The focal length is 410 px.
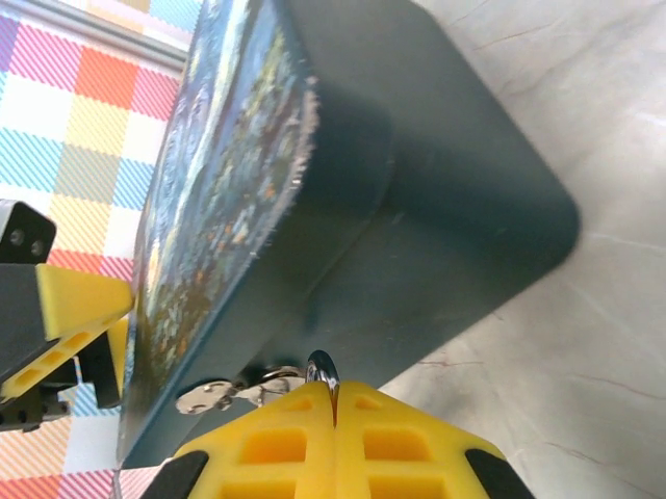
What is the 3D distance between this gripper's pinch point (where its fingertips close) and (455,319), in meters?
0.04

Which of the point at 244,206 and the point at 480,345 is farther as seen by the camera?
the point at 480,345

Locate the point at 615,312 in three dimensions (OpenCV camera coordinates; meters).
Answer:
(0.062, 0.013, 0.087)

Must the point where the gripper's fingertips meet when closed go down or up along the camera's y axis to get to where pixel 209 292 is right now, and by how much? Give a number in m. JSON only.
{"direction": "up", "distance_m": 0.026}

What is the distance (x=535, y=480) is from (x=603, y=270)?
0.170ft

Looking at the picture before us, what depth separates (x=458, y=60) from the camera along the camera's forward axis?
12.7cm

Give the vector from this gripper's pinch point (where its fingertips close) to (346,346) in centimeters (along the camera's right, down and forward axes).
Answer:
(0.3, -1.0, 1.6)

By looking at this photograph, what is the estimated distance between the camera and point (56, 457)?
0.63m

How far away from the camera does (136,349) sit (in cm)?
16.6

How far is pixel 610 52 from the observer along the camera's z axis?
97mm

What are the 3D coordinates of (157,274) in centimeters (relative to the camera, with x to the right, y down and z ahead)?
(-6.0, 0.8, 14.3)

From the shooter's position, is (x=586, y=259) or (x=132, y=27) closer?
(x=586, y=259)

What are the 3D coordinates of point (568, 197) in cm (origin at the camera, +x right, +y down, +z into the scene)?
(5.6, -1.3, 9.5)

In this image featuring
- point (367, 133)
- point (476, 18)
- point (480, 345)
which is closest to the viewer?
point (367, 133)

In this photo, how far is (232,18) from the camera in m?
0.11

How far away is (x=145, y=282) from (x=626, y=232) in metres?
0.16

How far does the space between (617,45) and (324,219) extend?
0.290 ft

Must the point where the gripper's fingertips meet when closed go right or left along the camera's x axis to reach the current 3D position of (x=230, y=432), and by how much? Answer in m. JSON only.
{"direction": "left", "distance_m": 0.018}

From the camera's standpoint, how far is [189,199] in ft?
0.38

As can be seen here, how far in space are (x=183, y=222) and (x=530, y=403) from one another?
0.10 metres

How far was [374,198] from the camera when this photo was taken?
0.205ft

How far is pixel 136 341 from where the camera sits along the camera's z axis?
0.17 metres

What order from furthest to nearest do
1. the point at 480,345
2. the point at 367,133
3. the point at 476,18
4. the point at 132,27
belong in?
1. the point at 132,27
2. the point at 476,18
3. the point at 480,345
4. the point at 367,133

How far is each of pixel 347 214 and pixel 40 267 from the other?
168mm

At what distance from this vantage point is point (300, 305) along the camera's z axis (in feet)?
0.27

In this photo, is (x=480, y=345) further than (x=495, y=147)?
Yes
